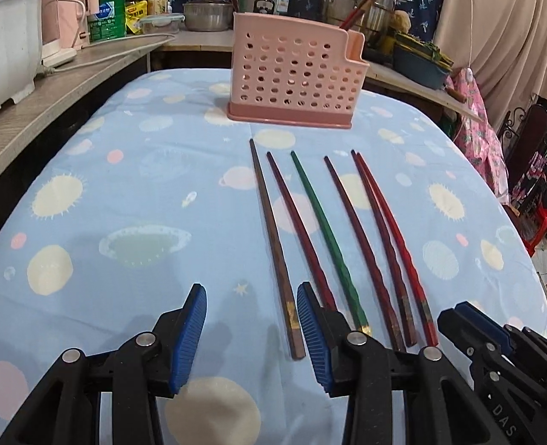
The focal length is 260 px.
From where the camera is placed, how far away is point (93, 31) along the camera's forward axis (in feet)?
1.49

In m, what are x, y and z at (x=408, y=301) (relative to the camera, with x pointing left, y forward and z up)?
(-0.109, 0.182, -0.062)

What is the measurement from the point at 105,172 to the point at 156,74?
34.6 centimetres

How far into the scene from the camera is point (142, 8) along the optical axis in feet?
2.10

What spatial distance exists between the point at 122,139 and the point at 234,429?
31.4 centimetres

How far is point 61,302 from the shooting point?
0.14 m

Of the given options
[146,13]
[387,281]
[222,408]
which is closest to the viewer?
[222,408]

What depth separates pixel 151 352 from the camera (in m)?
0.07

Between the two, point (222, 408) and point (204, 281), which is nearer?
point (222, 408)

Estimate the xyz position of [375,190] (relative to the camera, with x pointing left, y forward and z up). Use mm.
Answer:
(-112, 270, 34)

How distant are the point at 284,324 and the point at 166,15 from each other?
38.13 inches

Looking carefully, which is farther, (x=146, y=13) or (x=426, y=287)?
(x=146, y=13)

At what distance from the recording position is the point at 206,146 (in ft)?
0.91

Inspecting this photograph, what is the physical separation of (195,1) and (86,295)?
95.0cm

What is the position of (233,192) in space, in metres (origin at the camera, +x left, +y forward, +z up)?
(0.036, 0.236, 0.028)

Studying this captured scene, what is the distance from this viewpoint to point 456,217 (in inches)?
10.65

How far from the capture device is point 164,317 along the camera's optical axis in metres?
0.09

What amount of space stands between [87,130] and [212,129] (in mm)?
177

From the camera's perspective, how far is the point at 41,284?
138mm

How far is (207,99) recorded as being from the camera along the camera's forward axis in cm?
36.7

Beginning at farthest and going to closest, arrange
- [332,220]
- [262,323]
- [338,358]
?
[332,220]
[262,323]
[338,358]

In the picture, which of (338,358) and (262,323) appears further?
(262,323)

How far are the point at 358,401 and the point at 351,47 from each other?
0.42m
